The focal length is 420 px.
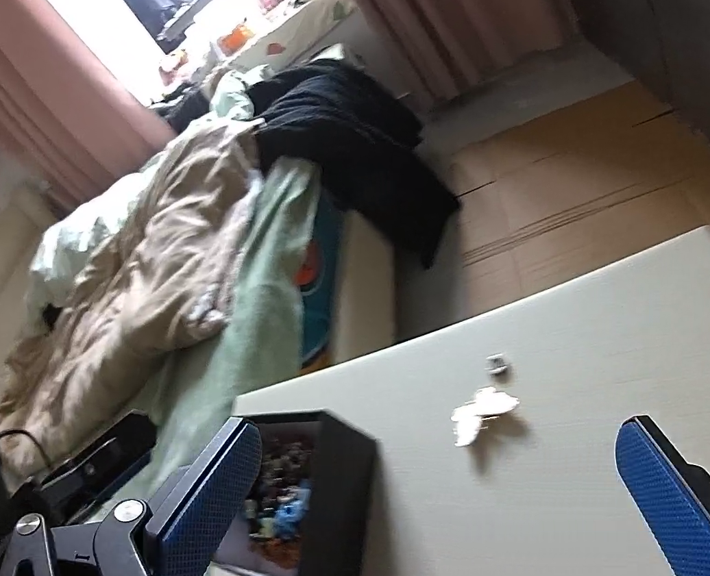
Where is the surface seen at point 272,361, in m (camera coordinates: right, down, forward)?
(-0.103, 0.088, 0.507)

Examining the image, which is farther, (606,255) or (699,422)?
(606,255)

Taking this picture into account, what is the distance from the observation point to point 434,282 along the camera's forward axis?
3.278 feet

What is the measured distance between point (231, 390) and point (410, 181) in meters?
0.712

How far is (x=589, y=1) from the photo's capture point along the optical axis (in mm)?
976

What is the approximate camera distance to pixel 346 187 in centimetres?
87.1

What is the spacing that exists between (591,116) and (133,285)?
3.955ft

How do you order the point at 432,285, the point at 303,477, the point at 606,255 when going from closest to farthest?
the point at 303,477, the point at 606,255, the point at 432,285

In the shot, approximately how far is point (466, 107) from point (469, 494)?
149.0 cm

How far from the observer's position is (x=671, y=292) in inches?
7.88

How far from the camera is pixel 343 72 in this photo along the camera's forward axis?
3.500 ft

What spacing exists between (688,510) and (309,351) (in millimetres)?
575

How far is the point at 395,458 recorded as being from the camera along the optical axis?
0.266 meters

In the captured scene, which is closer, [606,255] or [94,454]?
[94,454]

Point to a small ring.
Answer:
[496,364]

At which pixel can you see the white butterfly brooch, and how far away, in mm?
(485, 409), 244 mm

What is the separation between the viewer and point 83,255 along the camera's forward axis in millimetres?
1130

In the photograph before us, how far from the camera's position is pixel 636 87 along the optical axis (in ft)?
3.123

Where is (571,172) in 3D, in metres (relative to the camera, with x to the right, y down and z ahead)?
(0.530, -0.297, 0.925)
